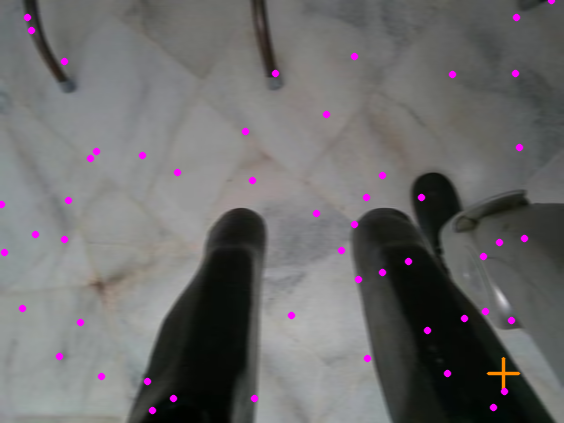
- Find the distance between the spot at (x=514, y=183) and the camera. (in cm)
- The spot at (x=514, y=183) sits about 56.1 centimetres away.
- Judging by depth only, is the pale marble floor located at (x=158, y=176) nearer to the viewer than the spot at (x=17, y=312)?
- yes
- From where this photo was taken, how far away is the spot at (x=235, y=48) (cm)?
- 63.4 centimetres, roughly.
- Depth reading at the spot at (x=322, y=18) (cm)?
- Close to 60.2 centimetres.
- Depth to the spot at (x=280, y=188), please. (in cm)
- Roughly 64.0 centimetres from the viewpoint.
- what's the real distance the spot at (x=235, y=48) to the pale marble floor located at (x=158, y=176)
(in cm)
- My estimate is 27.7 centimetres.
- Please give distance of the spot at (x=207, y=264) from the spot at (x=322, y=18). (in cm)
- I'd say 61.4 centimetres.
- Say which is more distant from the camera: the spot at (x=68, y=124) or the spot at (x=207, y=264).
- My answer is the spot at (x=68, y=124).
